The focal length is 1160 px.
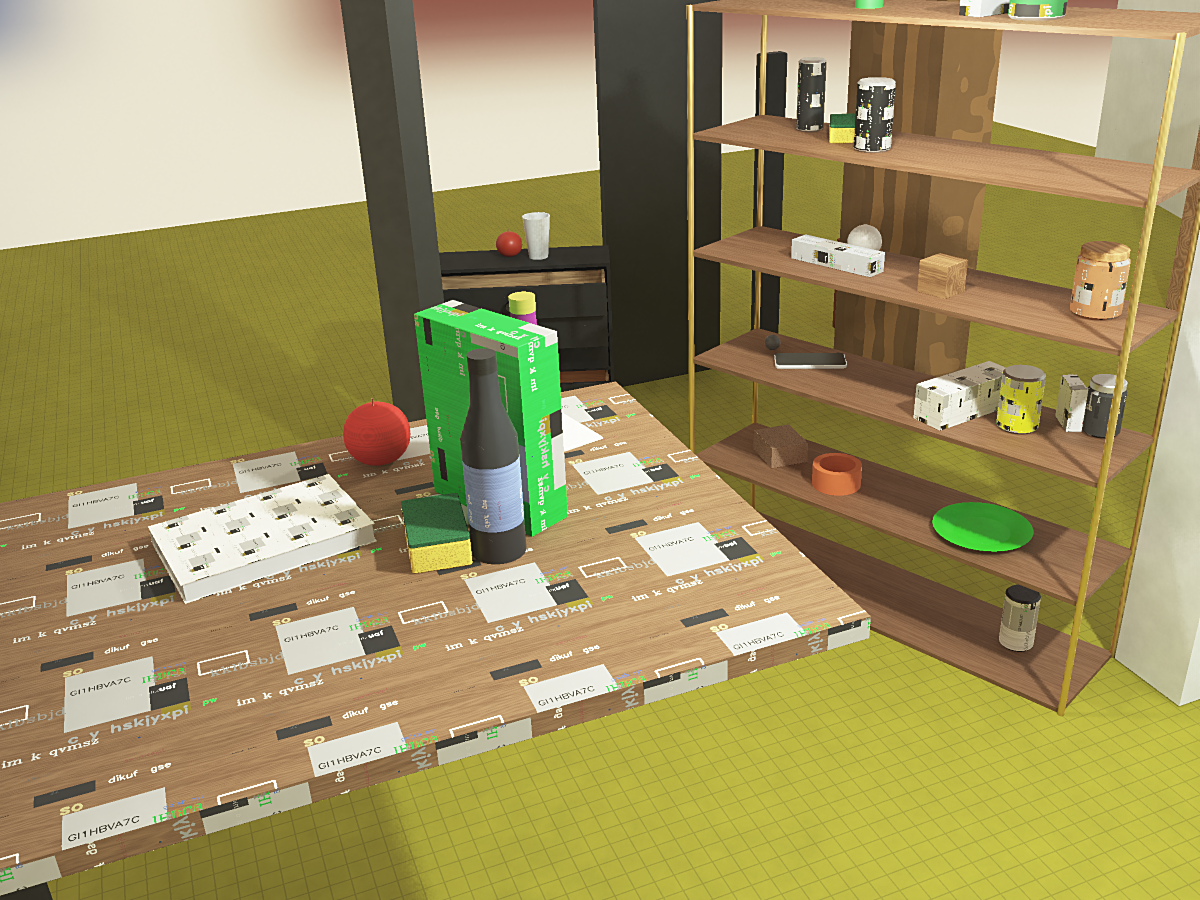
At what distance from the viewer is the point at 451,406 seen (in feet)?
4.281

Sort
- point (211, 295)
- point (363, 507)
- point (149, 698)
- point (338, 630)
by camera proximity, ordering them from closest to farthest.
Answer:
point (149, 698) < point (338, 630) < point (363, 507) < point (211, 295)

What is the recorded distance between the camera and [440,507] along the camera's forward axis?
1.281m

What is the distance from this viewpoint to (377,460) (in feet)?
4.696

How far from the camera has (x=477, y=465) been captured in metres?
1.190

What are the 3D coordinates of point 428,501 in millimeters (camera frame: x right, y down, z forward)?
(-192, 58, 1294)

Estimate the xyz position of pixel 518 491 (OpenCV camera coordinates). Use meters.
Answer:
(-0.086, 0.044, 1.222)

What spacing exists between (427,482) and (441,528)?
0.611 feet

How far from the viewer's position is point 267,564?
1.233m

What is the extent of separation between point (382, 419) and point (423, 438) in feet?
0.372

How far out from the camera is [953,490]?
2420 mm

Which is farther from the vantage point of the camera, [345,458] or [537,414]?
[345,458]

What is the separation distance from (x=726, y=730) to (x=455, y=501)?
41.46 inches

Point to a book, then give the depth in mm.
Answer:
(259,536), 1268 mm

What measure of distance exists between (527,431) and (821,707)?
3.930 ft

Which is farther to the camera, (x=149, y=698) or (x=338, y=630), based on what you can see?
(x=338, y=630)

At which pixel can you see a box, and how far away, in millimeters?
[519, 398], 1216 millimeters

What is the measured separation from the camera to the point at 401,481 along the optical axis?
1.420 meters

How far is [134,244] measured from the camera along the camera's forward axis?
5.232 m
